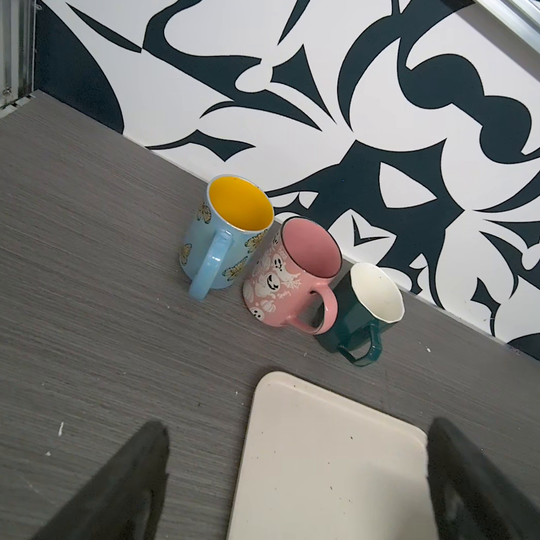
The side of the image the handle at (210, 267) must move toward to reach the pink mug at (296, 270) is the right.
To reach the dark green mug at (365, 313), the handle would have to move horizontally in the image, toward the right.
